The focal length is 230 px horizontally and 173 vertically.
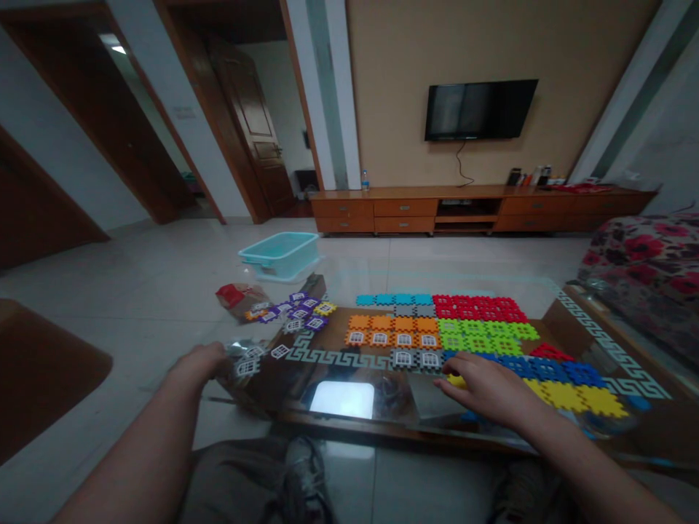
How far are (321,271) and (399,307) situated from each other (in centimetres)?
219.8

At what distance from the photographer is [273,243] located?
868 millimetres

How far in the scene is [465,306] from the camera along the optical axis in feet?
1.875

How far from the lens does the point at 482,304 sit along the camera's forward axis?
576 mm

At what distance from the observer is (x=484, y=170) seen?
181.5cm

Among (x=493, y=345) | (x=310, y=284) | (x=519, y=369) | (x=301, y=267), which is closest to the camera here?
(x=519, y=369)

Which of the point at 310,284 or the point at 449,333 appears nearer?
the point at 449,333

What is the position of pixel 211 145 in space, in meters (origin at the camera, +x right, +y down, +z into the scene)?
(-1.213, -1.360, 2.128)

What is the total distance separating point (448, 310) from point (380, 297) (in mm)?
191

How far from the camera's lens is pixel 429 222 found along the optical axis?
187.0cm

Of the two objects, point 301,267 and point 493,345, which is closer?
point 493,345

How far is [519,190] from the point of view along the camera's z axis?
1889 mm

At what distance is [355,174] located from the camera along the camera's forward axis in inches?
80.24

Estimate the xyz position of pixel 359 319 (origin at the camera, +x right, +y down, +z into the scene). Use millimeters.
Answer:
(27, 192, 571)

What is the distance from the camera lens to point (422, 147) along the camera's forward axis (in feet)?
5.897

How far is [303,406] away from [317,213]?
1667mm

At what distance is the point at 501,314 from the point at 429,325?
0.634 feet

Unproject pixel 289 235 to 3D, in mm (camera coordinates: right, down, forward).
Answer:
(-233, -138, 918)

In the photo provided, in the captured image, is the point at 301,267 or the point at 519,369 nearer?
the point at 519,369

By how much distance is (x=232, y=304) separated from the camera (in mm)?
1210

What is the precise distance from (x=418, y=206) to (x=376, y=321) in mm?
1563

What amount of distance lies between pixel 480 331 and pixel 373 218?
156.6 centimetres

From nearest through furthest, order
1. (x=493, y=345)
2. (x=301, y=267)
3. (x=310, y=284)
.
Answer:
(x=493, y=345), (x=301, y=267), (x=310, y=284)
